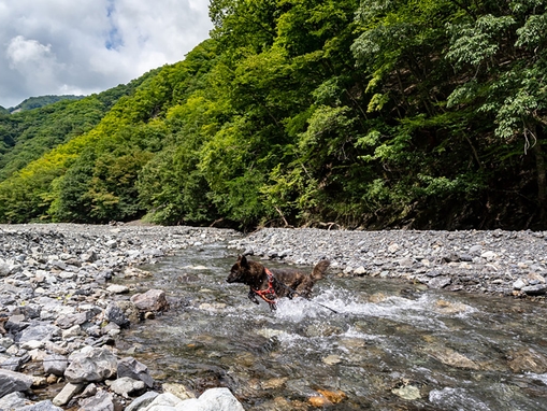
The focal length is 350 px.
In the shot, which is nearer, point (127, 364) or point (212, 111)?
point (127, 364)

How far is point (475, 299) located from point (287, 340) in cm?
406

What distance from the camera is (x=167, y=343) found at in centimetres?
496

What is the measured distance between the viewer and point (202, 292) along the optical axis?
8.01 metres

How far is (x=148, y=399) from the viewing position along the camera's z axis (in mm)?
3164

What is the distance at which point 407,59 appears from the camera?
1611 centimetres

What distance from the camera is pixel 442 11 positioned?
14.9 metres

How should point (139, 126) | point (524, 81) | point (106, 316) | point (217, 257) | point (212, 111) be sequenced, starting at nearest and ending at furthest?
point (106, 316) → point (524, 81) → point (217, 257) → point (212, 111) → point (139, 126)

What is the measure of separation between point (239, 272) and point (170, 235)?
1763 cm

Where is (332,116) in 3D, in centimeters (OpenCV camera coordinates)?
(279, -415, 1630)

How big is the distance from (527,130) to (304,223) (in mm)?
13697

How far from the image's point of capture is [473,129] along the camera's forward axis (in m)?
15.5

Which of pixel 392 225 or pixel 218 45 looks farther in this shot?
pixel 218 45

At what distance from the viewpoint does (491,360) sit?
164 inches

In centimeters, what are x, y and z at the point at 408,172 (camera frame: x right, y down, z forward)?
(639, -154, 1616)

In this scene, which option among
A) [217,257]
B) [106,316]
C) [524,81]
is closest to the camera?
[106,316]

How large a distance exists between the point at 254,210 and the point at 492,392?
21106 millimetres

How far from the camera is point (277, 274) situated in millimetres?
6784

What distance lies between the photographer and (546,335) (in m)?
4.78

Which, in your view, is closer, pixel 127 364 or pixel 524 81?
pixel 127 364

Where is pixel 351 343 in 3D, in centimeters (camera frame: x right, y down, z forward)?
(111, 195, 488)

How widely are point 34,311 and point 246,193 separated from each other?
734 inches

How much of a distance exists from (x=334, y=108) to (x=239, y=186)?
8.95m
